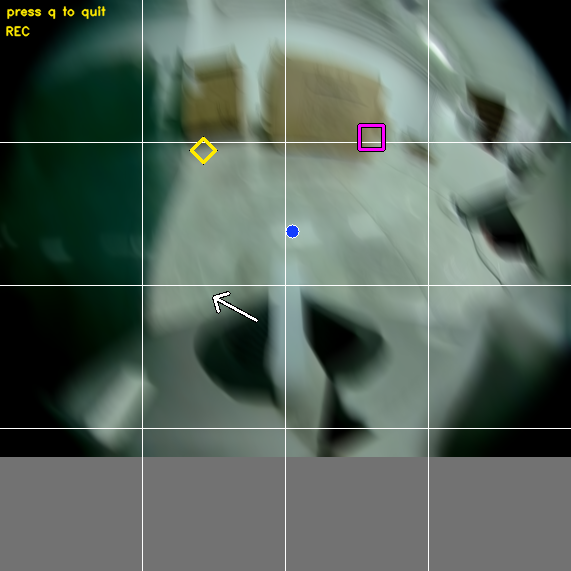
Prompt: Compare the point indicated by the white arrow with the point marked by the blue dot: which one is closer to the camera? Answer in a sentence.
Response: For the point indicated by the white arrow versus the point marked by the blue dot, closer to the camera is the point indicated by the white arrow.

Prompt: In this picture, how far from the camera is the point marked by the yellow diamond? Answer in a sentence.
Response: The estimated depth of the point marked by the yellow diamond from the camera is 0.569 m.

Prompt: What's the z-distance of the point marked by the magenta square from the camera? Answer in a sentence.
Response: The camera is separated from the point marked by the magenta square by 0.600 m.

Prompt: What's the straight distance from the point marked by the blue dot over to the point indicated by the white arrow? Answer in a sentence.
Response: distance from the point marked by the blue dot to the point indicated by the white arrow is roughly 0.158 m

